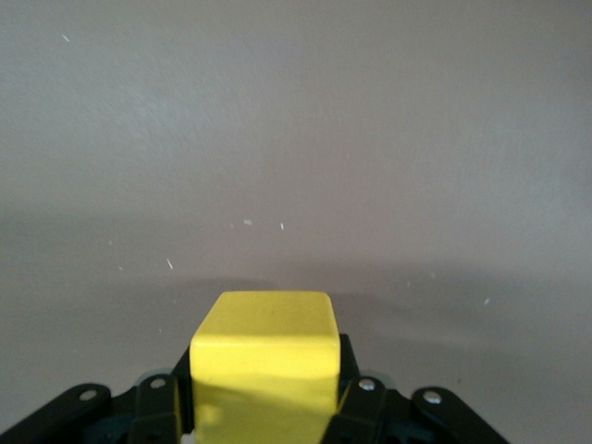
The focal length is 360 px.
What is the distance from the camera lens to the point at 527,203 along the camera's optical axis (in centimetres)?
20.7

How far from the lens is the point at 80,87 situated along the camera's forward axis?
0.208 metres

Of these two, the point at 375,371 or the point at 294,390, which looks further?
the point at 375,371

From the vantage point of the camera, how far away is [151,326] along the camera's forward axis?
0.723 feet

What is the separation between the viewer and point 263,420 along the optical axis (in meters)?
0.123

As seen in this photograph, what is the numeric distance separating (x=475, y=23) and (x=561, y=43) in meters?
0.049

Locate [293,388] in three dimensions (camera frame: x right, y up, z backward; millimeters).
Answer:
(-2, -56, -121)

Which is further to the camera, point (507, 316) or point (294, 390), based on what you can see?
point (507, 316)

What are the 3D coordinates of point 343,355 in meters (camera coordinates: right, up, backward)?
(0.017, -0.050, -0.134)

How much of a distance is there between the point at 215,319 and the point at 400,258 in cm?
12.0

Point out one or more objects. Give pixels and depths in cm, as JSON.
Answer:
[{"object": "block", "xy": [264, 355], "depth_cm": 12.0}]

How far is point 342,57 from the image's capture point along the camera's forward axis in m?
0.202

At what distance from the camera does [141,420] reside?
0.093 m

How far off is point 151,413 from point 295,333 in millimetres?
50

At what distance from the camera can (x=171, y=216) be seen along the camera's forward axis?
0.214 metres

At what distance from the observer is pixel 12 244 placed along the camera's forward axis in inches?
8.58

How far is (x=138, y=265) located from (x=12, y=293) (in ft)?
0.272
